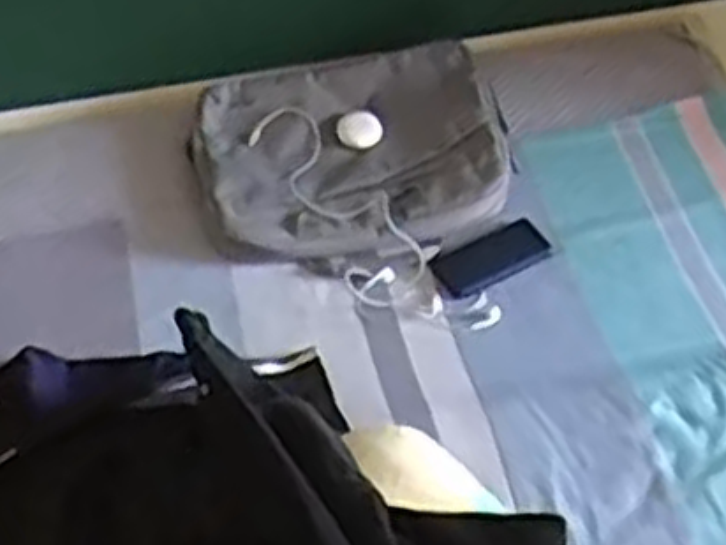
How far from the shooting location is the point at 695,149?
6.082 ft

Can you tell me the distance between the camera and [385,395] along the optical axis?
4.982 feet

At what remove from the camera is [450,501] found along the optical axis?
111.9cm

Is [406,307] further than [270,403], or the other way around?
[406,307]

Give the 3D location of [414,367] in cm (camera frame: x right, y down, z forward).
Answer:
(6.4, 11.6, 154.0)

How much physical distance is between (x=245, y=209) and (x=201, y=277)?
0.362ft

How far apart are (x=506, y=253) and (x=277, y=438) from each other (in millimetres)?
670

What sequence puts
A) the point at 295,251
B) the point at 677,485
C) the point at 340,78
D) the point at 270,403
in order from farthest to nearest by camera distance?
1. the point at 340,78
2. the point at 295,251
3. the point at 677,485
4. the point at 270,403

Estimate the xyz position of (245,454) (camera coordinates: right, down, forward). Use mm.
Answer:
(-101, 156, 1085)

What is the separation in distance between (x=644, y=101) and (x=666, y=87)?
1.67 inches

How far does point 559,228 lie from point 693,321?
8.77 inches

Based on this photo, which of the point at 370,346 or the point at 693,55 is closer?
the point at 370,346

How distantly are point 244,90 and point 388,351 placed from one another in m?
0.562

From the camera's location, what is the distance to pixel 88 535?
1.139 metres

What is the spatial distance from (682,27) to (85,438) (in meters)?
1.197

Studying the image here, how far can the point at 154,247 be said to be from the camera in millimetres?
1747

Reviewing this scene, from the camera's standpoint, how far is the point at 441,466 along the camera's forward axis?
3.863ft

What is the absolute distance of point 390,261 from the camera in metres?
1.662

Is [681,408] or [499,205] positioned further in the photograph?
[499,205]

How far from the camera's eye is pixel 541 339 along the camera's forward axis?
1543mm

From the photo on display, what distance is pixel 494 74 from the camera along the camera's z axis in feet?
6.230

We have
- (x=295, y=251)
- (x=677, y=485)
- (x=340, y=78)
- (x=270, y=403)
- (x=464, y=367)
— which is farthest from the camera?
(x=340, y=78)

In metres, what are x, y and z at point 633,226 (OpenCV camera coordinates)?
(0.364, -0.062, 1.684)
